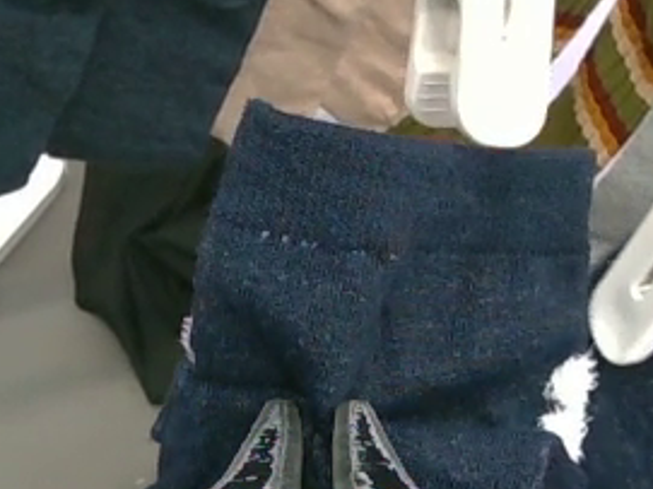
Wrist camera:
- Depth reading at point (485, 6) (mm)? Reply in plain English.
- I'd estimate 140 millimetres.
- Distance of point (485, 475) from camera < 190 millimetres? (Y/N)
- Y
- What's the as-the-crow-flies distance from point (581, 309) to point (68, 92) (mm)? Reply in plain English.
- 253 millimetres or so.
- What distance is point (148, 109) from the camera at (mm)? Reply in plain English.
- Its depth is about 377 millimetres.
